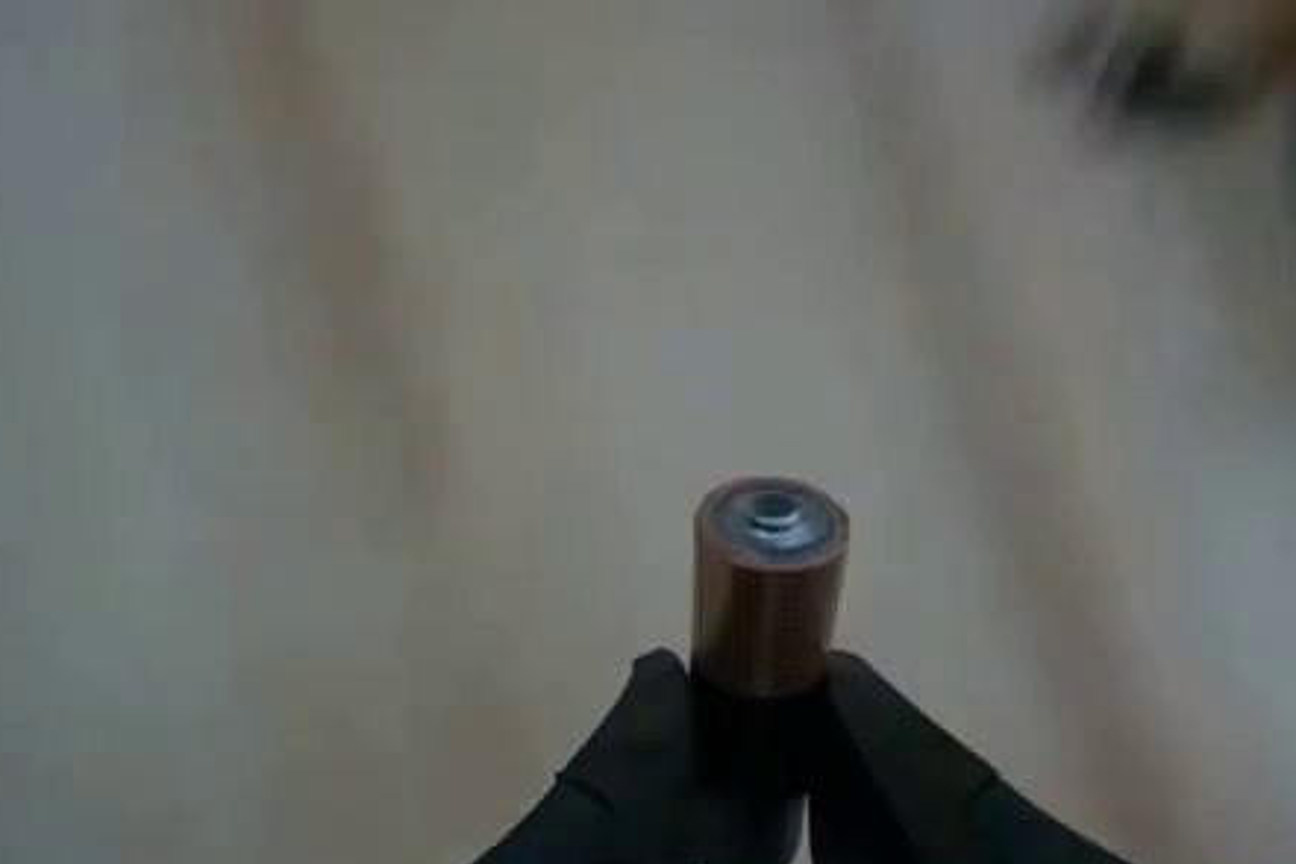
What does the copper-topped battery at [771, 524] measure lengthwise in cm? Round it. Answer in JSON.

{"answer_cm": 2}

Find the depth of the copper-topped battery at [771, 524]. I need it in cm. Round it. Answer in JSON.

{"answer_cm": 9}

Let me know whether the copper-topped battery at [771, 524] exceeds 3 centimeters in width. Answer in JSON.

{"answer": false}

